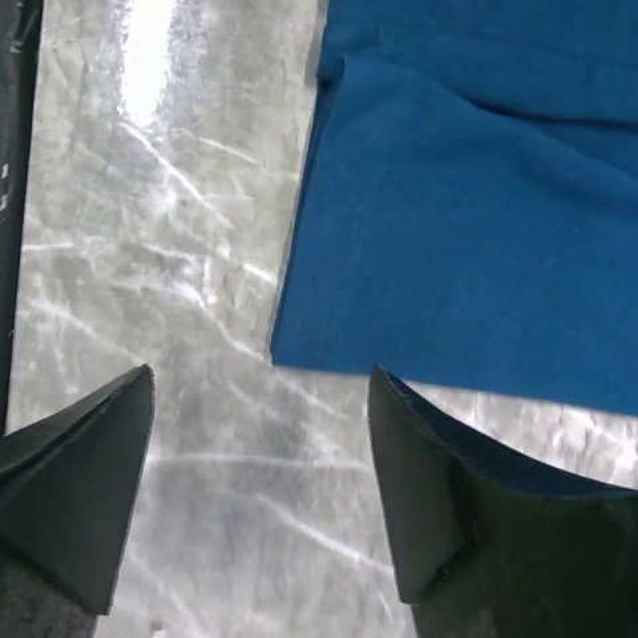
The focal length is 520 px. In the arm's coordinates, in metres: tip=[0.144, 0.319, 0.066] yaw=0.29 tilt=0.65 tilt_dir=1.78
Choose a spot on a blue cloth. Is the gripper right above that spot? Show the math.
Blue cloth: pixel (492, 242)
Spot straight below the gripper: (254, 331)
Error right in the image ≈ 0.090 m
Error up in the image ≈ 0.035 m
Image right, in the arm's axes = (cos(yaw), sin(yaw)) = (cos(0.29), sin(0.29)) = (0.958, 0.286)
Image up, in the arm's axes = (-sin(yaw), cos(yaw)) = (-0.286, 0.958)
Move = error right × image right + error up × image up = 0.090 × (0.958, 0.286) + 0.035 × (-0.286, 0.958) = (0.076, 0.059) m
Target = tip + move = (0.144, 0.319) + (0.076, 0.059) = (0.220, 0.378) m
Distance to move = √(0.076² + 0.059²) = 0.096 m
Lined up (within 0.02 m)? 0.096 ≥ 0.02, so no
